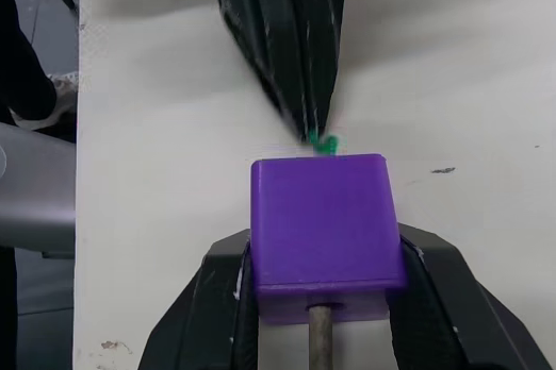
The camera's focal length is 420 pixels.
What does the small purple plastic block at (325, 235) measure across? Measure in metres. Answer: 0.029 metres
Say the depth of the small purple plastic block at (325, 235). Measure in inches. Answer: 3.2 inches
